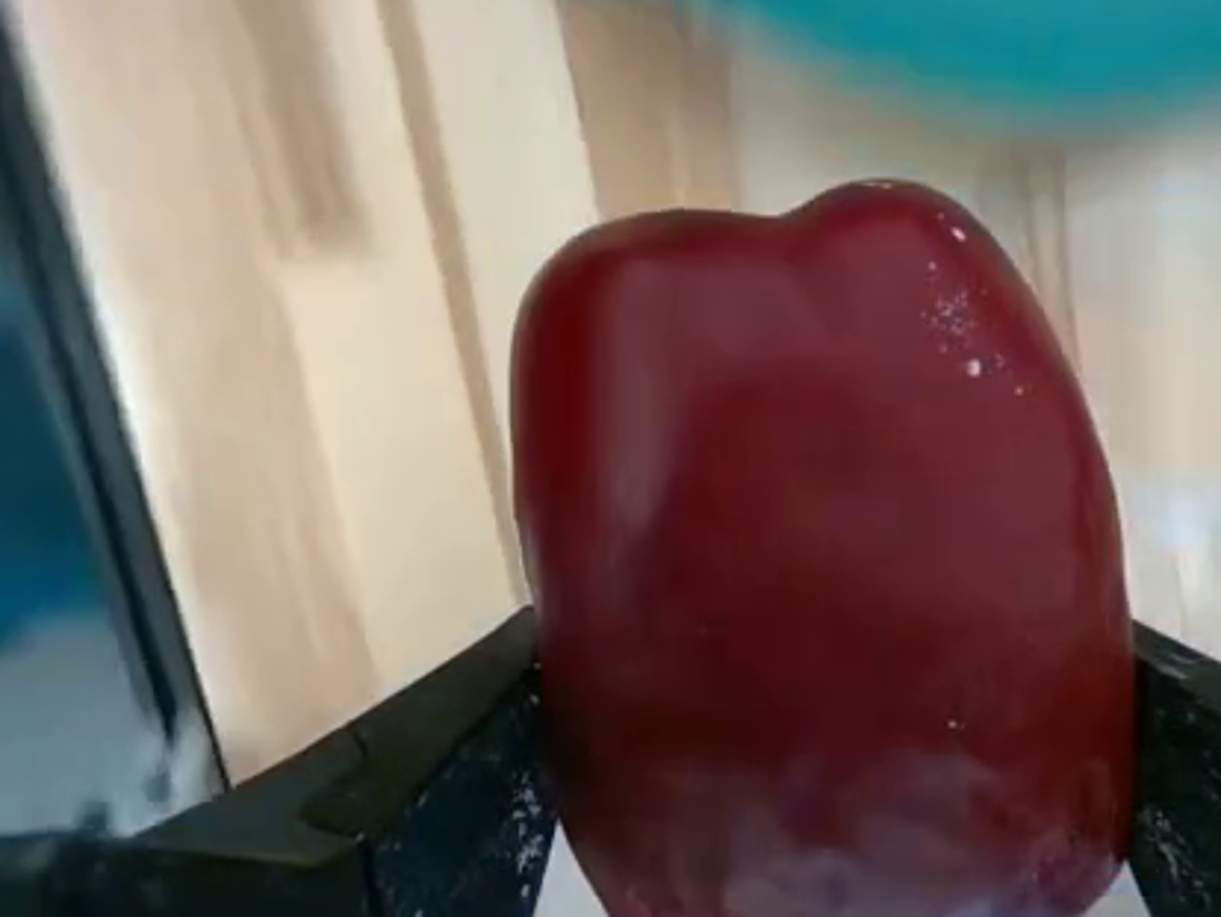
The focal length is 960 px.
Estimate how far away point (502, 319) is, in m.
0.234
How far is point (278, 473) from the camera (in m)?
0.248
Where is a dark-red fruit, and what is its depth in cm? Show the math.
Pixel: (818, 570)
Opposite edges: (540, 642), (1121, 560)
Apparent size = sqrt((1121 - 540)**2 + (642 - 560)**2) = 587 px
Physical size ~ 5.3 cm
Distance = focal length * physical size / apparent size = 960 * 5.3 / 587 = 8.7 cm
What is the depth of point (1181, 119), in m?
0.209
